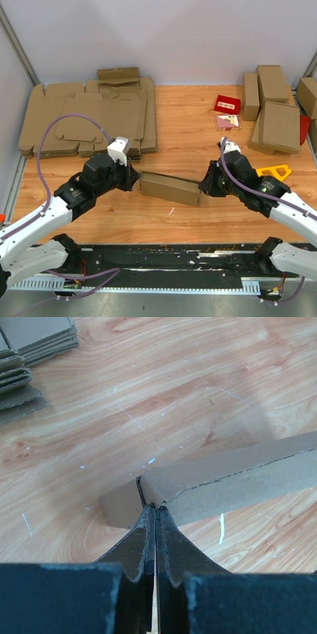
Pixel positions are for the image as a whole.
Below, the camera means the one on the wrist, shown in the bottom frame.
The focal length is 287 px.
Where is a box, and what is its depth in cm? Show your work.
Location: (257, 475)
Edge pixels: (253, 446), (265, 501)
Apparent size = √((265 - 253)² + (501 - 446)²) = 56 px
True size ≈ 3.7 cm
Depth = focal length × true size / apparent size = 287 × 3.7 / 56 = 19.0 cm
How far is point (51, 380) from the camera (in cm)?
27.6
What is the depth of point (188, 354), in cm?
33.3
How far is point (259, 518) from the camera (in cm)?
33.1
